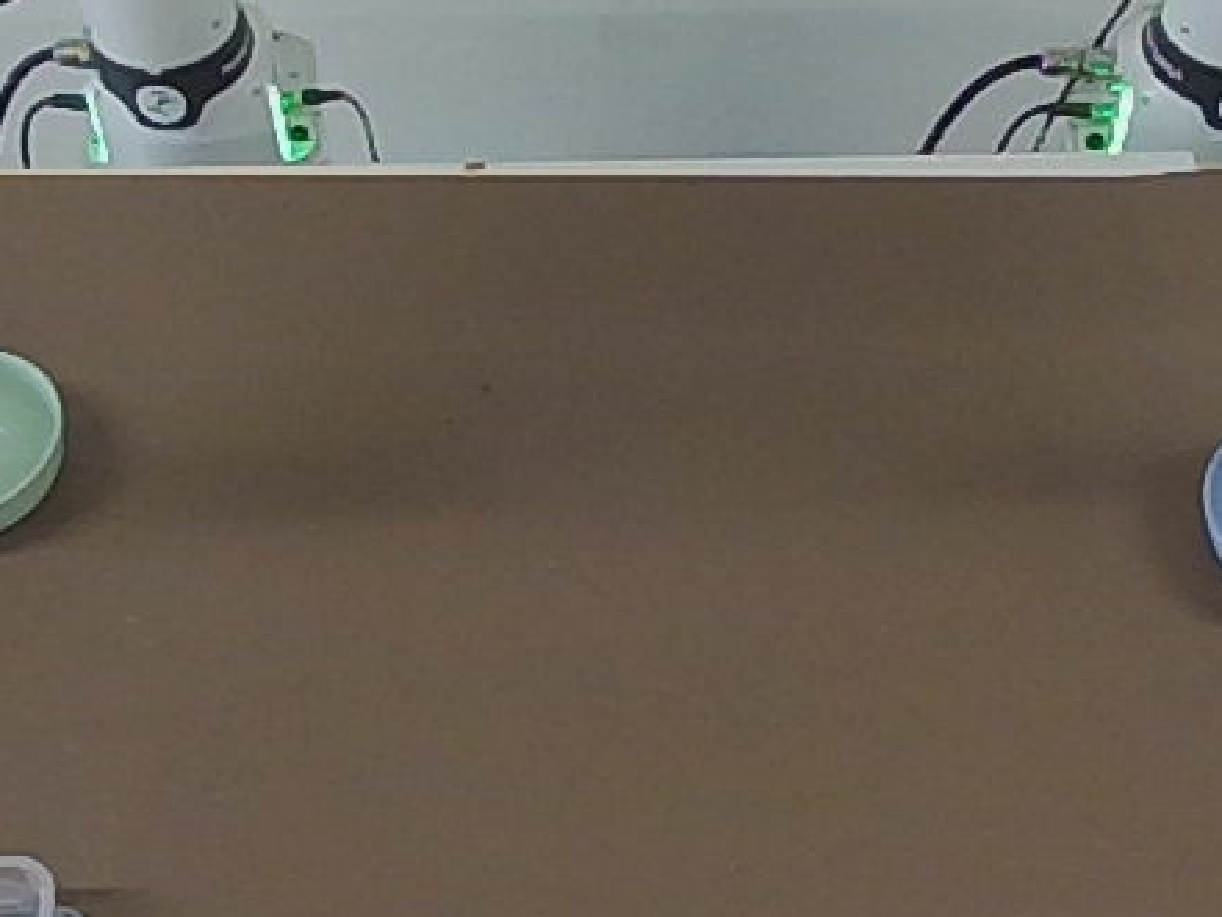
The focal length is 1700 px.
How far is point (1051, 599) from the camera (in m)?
1.044
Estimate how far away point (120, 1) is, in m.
1.211
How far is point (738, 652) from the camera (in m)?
1.015
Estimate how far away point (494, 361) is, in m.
1.143
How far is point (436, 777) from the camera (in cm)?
96.5
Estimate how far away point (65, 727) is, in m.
0.977
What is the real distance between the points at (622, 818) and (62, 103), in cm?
80.3
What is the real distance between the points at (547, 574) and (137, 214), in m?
0.430
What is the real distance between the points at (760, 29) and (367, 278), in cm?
88.7
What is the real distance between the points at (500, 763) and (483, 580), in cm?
12.6
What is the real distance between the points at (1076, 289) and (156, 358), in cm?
63.3
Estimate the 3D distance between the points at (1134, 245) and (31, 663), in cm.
78.7
